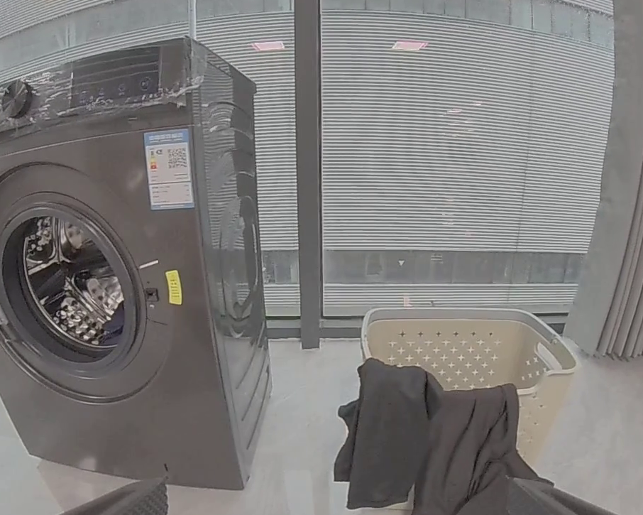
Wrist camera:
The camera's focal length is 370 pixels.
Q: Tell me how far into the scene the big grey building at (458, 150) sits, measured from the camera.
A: 1.203 meters
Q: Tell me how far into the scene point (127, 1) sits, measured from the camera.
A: 1.088 meters
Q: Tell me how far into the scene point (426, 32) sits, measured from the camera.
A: 1.088 meters
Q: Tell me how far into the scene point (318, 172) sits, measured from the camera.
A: 1.139 meters
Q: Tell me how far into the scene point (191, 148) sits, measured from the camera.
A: 0.491 meters
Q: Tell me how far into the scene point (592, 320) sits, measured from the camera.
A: 1.128 meters
